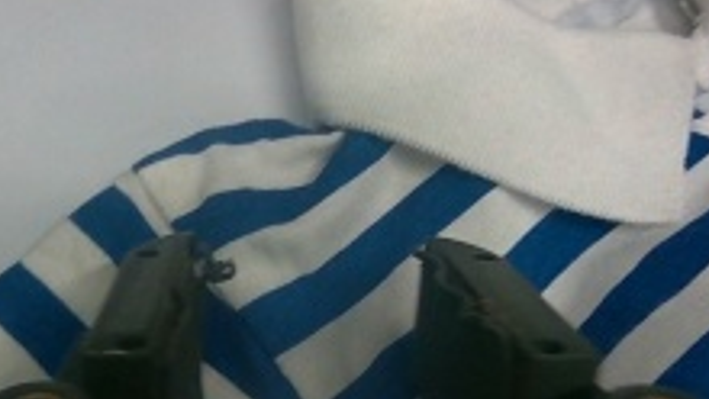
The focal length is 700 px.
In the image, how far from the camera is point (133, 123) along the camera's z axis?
4.96 inches

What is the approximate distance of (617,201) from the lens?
0.120 meters

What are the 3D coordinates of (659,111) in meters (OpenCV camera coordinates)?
(0.056, -0.016, 0.143)

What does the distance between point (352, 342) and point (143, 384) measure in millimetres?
37

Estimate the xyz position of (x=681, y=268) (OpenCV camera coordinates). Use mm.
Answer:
(48, 11, 113)

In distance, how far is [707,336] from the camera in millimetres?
103

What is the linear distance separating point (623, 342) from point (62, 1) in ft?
0.384

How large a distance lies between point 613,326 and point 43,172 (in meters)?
0.094

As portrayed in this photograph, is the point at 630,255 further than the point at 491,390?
Yes

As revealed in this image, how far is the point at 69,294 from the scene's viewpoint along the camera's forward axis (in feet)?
0.340

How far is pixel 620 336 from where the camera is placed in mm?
104

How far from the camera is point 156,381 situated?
67 millimetres

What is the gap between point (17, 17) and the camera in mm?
131

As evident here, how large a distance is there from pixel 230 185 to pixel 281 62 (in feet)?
0.131

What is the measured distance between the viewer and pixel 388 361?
0.316 ft

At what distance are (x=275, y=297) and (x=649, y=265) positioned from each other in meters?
0.057

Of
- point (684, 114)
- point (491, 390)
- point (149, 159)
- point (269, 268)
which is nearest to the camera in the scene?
point (491, 390)

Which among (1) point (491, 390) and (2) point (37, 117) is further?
(2) point (37, 117)

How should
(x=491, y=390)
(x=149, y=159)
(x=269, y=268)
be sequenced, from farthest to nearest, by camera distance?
(x=149, y=159), (x=269, y=268), (x=491, y=390)

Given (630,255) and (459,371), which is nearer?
(459,371)

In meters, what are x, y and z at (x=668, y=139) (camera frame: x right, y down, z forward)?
(0.056, -0.010, 0.139)

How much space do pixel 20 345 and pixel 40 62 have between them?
0.057m

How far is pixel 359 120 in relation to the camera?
0.122m
